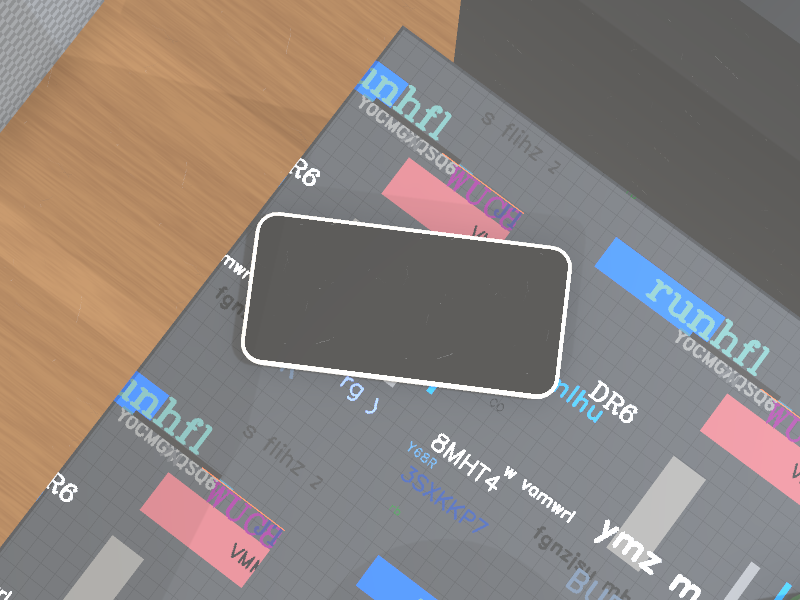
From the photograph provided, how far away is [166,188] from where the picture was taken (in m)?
1.671

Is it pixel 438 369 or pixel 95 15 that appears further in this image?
pixel 95 15

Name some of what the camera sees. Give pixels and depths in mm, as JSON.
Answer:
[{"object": "phone", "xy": [406, 305], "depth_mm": 914}]

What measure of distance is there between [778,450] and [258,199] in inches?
32.87

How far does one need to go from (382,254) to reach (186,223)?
2.538 feet

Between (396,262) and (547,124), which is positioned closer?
(396,262)

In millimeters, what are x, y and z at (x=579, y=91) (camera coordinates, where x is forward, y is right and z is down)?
(1131, 110, -128)

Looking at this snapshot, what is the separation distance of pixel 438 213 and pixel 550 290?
6.9cm

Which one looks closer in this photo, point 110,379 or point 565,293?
point 565,293

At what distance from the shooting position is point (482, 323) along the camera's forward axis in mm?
913

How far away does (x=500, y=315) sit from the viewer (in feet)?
2.998

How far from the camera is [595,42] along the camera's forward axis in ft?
3.342

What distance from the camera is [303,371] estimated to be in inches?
36.19

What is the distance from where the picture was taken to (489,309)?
0.914 metres

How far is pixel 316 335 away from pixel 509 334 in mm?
95

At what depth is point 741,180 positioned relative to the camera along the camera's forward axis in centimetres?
106.6

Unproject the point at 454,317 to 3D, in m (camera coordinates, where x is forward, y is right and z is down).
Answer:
(0.914, 0.027, 0.009)

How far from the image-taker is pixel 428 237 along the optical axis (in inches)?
36.15
